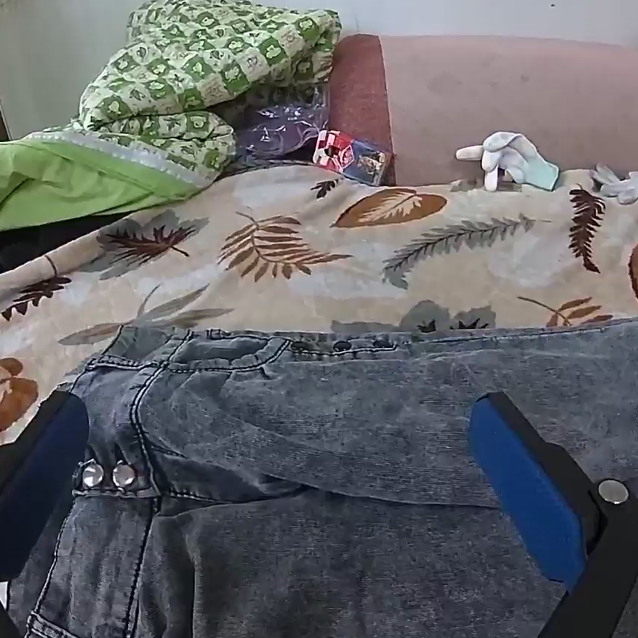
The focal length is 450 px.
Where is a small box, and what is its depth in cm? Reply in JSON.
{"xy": [352, 157], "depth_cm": 68.0}
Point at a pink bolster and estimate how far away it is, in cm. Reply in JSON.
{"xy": [535, 104], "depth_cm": 60.2}
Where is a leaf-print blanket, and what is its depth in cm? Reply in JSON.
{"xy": [278, 238], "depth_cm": 54.4}
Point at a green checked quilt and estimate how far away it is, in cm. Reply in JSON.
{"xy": [190, 90], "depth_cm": 63.1}
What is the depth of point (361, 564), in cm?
19.7
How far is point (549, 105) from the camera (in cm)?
59.7
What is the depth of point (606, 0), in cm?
67.0
